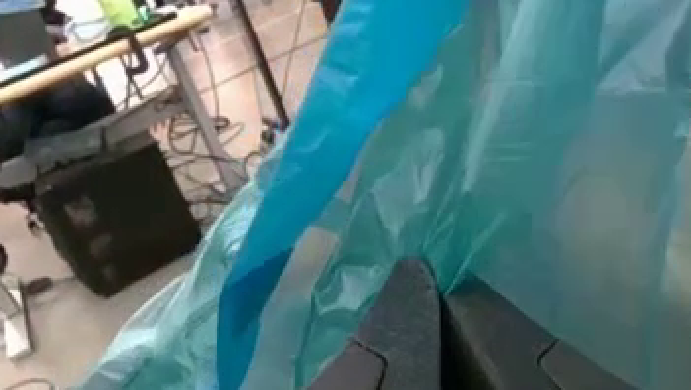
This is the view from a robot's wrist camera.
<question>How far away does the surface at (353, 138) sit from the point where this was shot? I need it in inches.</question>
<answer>4.9 inches</answer>
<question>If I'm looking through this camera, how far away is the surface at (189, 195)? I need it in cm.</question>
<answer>279.8 centimeters</answer>
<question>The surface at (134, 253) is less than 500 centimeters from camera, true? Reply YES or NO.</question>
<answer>YES</answer>
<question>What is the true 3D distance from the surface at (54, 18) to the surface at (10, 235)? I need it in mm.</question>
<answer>1464 millimeters</answer>
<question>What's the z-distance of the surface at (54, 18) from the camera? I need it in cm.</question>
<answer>229.6 centimeters</answer>
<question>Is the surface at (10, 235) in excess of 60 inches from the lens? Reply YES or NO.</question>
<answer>YES</answer>
